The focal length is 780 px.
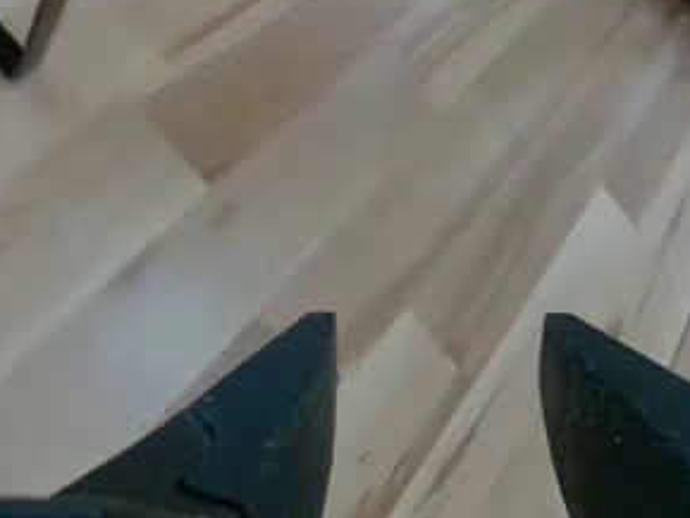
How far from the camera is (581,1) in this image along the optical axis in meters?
0.431

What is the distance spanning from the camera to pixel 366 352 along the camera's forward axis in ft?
0.989

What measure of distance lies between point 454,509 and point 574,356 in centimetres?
23.4

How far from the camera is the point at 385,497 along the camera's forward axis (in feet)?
0.958

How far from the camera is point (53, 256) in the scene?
24.8cm

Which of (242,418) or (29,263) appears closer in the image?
(242,418)

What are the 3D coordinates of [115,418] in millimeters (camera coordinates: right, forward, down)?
(-71, 248, 50)

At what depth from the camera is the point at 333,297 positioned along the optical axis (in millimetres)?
299

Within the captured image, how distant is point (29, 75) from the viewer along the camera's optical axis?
10.09 inches

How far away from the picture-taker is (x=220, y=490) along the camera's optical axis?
62mm

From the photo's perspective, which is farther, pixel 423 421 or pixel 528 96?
pixel 528 96

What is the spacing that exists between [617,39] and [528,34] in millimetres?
77

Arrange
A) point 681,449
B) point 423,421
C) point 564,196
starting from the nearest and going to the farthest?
point 681,449, point 423,421, point 564,196

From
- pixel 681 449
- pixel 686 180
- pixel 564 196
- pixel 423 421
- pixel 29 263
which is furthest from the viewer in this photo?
pixel 686 180

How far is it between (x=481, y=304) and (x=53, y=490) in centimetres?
18.5

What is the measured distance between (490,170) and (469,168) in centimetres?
1.4

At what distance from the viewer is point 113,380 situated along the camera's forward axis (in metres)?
0.250

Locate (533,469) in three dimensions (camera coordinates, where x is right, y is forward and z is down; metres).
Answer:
(0.081, 0.334, 0.090)

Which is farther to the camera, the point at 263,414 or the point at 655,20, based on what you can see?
the point at 655,20

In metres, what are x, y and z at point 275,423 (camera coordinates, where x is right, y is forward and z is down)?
(-0.006, 0.073, 0.015)

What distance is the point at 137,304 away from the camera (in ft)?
0.849

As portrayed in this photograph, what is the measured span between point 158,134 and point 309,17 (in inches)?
3.56

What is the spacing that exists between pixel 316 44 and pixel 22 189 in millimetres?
135
